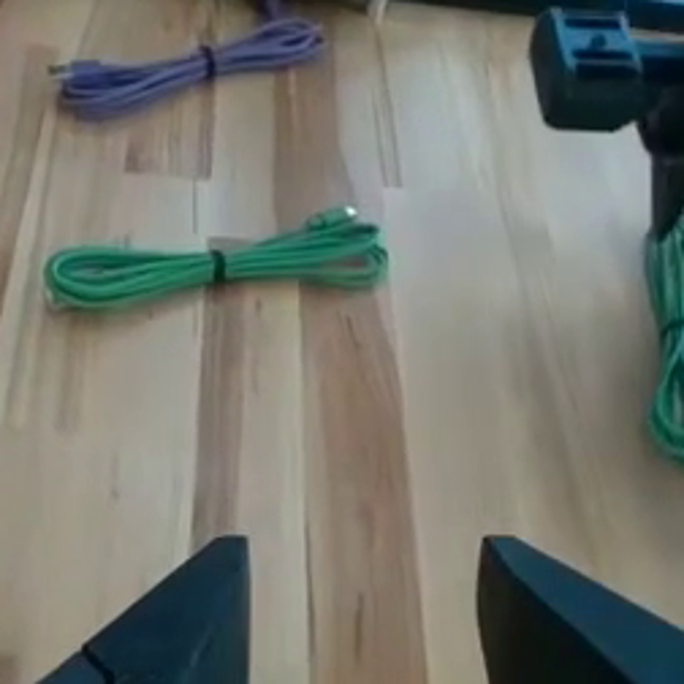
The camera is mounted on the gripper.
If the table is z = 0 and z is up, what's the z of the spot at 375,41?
0.0 inches
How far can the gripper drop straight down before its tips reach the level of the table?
8.4 inches
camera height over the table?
12.3 inches
